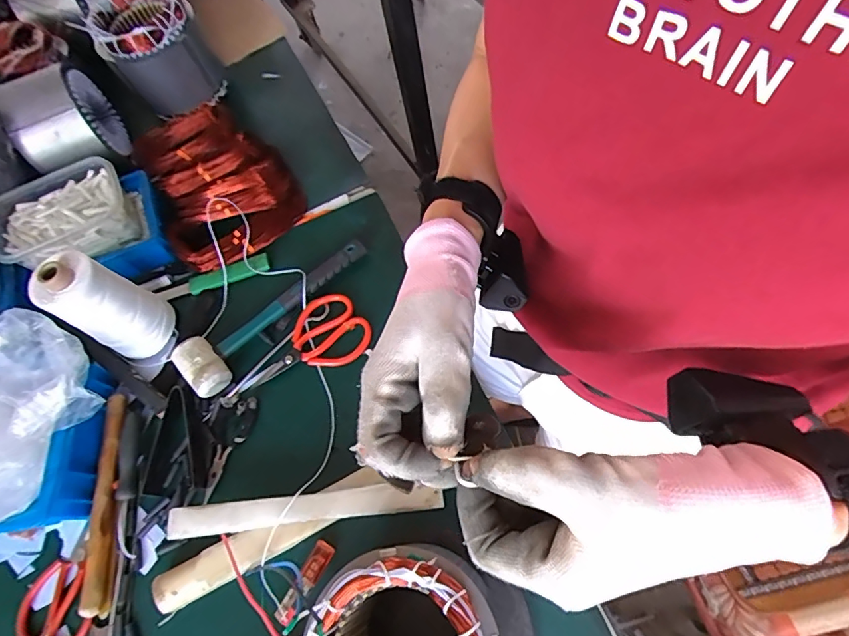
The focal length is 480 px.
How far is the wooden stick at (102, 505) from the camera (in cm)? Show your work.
Edge pixels: (120, 393), (92, 618)
Physical span ≈ 27.1 cm
Span in pixels = √((120 − 92)² + (618 − 393)²) = 227 px
Distance from the camera = focal length × physical span ÷ span in pixels = 480 × 27.1 ÷ 227 = 57.3 cm
